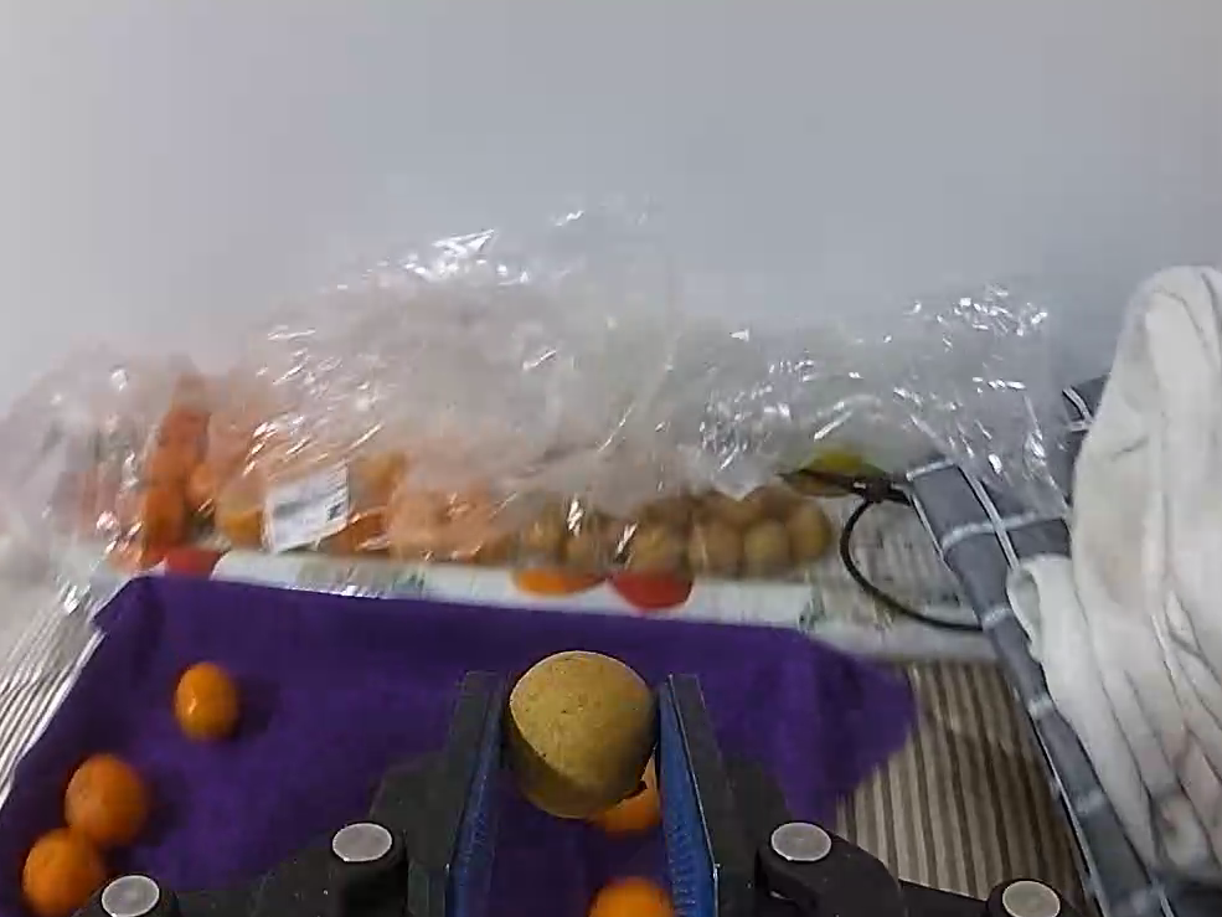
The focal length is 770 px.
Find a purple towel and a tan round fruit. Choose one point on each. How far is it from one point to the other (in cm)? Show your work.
Purple towel: pixel (344, 689), depth ≈ 33.2 cm
Tan round fruit: pixel (579, 732), depth ≈ 10.8 cm
Gap across the image ≈ 12.0 cm
Depth gap = 33.2 - 10.8 = 22.4 cm
Straight-line distance = √(gap across the image² + depth gap²) = √(12.0² + 22.4²) = 25.4 cm
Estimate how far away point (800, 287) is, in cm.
37.7
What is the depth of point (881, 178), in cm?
34.7
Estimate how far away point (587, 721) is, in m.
0.108
